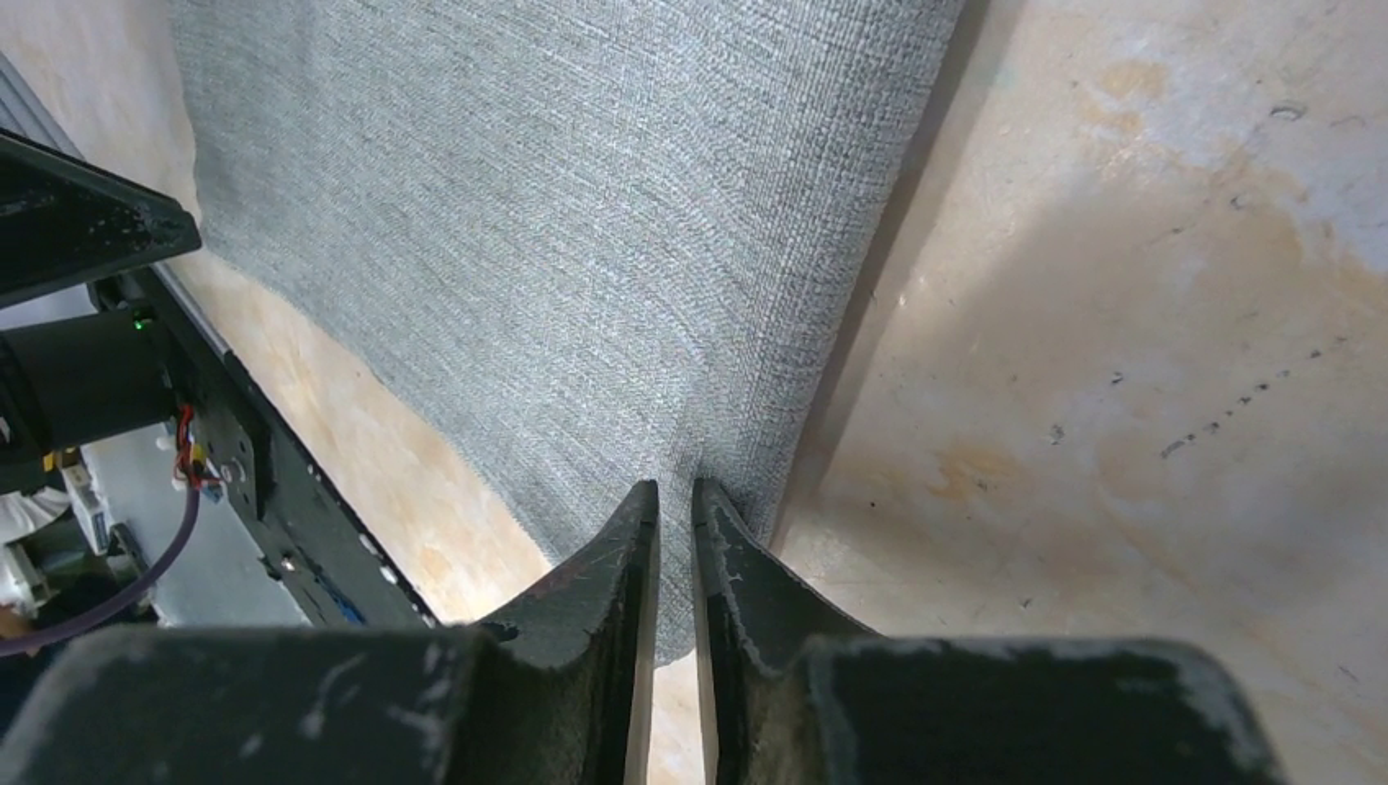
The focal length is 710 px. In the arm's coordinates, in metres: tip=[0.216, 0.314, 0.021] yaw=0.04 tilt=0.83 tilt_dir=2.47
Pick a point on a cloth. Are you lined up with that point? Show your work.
Cloth: pixel (552, 188)
Going straight down, the gripper lands at: (688, 487)
Gap right in the picture ≈ -0.038 m
Gap up in the picture ≈ 0.060 m
Picture right, in the arm's axes = (cos(yaw), sin(yaw)) = (cos(0.04), sin(0.04)) = (0.999, 0.040)
Picture up, in the arm's axes = (-sin(yaw), cos(yaw)) = (-0.040, 0.999)
Move = gap right × picture right + gap up × picture up = -0.038 × (0.999, 0.040) + 0.060 × (-0.040, 0.999) = (-0.040, 0.058) m
New position = tip + move = (0.216, 0.314) + (-0.040, 0.058) = (0.176, 0.372) m
Length of the move = √((-0.040)² + 0.058²) = 0.070 m
Lined up (within 0.02 m)? 0.070 ≥ 0.02, so no
